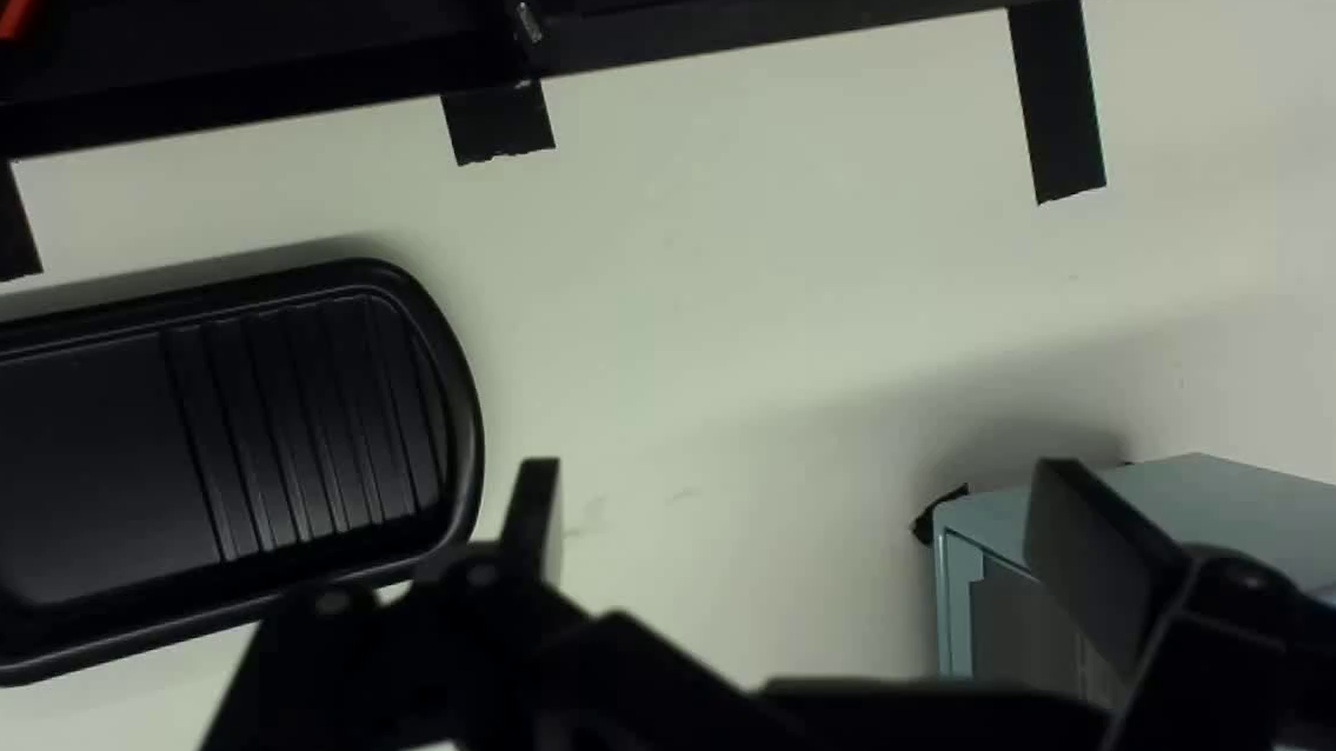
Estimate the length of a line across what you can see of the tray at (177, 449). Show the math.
True span ≈ 15.5 cm
Opposite edges: (137, 299), (197, 635)
Span in the image = √((197 - 137)² + (635 - 299)²) = 341 px
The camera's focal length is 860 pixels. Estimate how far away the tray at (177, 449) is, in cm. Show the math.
Distance = focal length · true span / span in the image = 860 · 15.5 / 341 = 39.1 cm
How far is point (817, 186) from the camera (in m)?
0.468
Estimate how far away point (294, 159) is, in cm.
40.2
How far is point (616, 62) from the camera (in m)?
0.431
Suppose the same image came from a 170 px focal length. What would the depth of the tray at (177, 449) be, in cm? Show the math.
Distance = focal length · true span / span in the image = 170 · 15.5 / 341 = 7.7 cm
